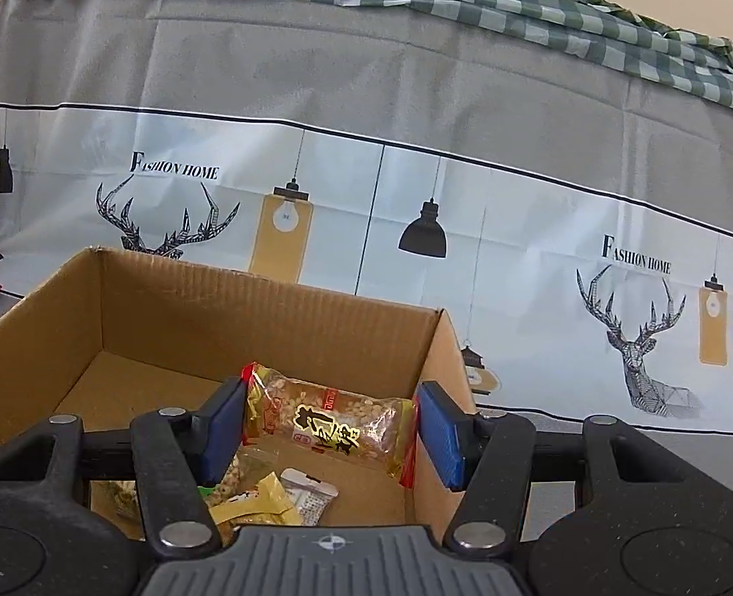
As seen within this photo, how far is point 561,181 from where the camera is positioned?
587mm

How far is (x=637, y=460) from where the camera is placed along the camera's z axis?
0.079 meters

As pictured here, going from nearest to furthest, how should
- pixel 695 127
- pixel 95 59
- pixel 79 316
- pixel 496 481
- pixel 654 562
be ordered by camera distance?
pixel 654 562, pixel 496 481, pixel 79 316, pixel 95 59, pixel 695 127

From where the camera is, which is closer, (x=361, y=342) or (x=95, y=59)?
(x=361, y=342)

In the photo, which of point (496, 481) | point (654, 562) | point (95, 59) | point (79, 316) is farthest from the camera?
point (95, 59)

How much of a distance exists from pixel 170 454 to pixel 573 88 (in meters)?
0.652

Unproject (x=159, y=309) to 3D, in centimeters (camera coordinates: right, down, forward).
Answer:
(-16.0, 1.0, 36.5)

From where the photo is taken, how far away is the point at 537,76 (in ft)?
1.856

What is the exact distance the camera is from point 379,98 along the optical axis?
1.846 feet

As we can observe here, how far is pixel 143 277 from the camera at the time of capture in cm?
35.3

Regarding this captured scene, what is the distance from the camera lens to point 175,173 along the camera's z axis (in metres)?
0.557

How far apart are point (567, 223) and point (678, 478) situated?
1.878ft

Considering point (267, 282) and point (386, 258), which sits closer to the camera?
point (267, 282)

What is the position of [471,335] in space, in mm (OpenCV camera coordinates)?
(123, 44, 572)

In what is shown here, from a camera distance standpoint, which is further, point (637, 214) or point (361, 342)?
point (637, 214)

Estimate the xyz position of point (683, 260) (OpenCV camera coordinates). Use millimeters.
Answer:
(450, -46, 601)

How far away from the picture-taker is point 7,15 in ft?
1.538

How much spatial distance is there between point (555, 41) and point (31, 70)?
0.707 m

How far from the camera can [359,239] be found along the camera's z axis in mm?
589

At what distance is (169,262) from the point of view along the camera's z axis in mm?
347

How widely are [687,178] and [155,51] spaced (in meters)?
0.745

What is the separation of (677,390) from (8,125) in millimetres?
959

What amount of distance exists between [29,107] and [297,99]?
382mm
